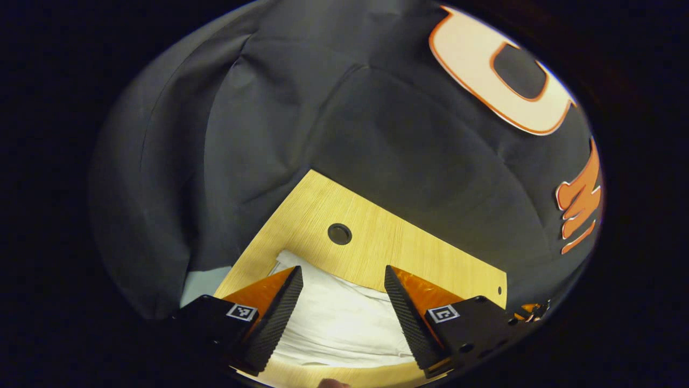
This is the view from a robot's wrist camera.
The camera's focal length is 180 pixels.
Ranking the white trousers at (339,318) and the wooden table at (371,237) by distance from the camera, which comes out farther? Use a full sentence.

Checking the white trousers at (339,318) against the wooden table at (371,237), the farther from the camera turns out to be the wooden table.

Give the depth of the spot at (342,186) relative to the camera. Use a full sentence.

From the viewpoint of this photo, the spot at (342,186) is 43.7 cm away.

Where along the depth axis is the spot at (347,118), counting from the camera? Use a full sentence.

The photo places the spot at (347,118) at a depth of 27.6 cm.

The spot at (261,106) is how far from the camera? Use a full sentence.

From the lens, the spot at (261,106) is about 23.2 cm away.

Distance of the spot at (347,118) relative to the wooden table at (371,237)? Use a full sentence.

Between the wooden table at (371,237) and the spot at (347,118), the distance is 28.0 cm.

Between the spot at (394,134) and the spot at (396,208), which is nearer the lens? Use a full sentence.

Between the spot at (396,208) and the spot at (394,134), the one closer to the camera is the spot at (394,134).

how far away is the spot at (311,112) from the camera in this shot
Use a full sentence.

The range from the camera to the spot at (311,112) is 26.7 cm.

